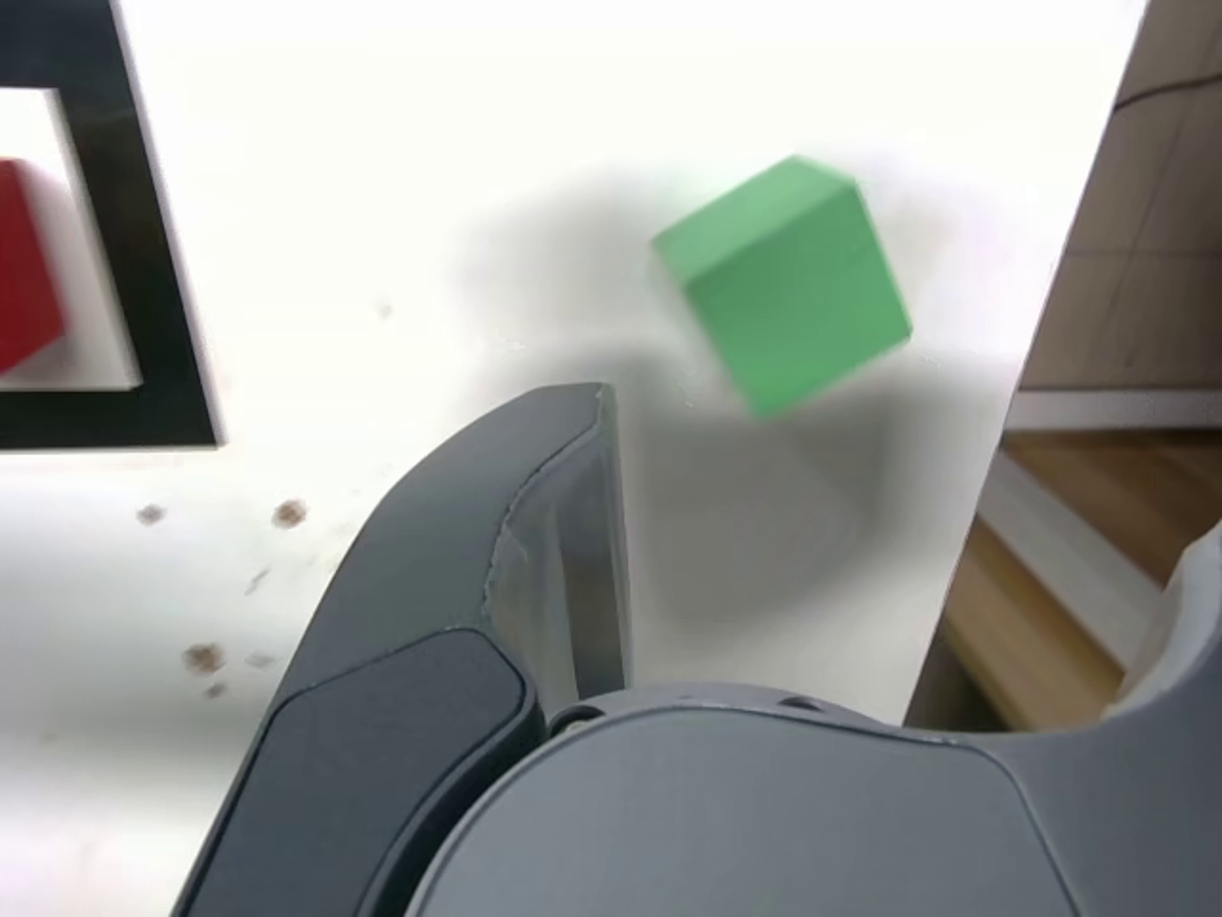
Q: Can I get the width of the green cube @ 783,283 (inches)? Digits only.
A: 1.6
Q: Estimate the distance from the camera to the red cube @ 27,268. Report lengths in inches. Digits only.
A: 6.6
